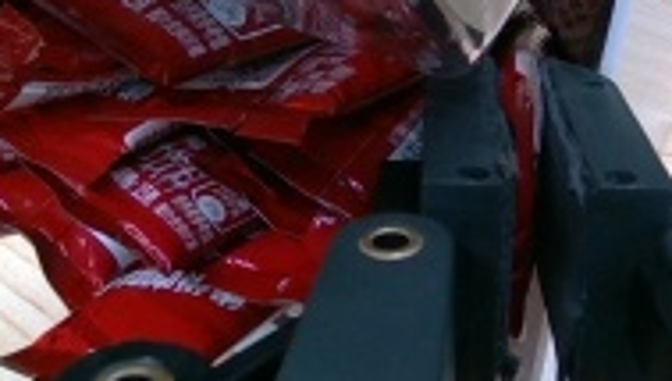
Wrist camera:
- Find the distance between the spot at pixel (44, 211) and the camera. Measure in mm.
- 123 millimetres
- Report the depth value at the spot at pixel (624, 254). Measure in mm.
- 75 millimetres
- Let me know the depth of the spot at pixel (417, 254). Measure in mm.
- 71 millimetres
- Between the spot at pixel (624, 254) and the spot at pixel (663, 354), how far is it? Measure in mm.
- 10 millimetres
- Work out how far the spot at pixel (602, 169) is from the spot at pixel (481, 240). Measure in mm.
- 14 millimetres
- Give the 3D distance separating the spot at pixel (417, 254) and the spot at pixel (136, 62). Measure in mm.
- 40 millimetres
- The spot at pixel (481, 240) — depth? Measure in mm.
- 78 millimetres
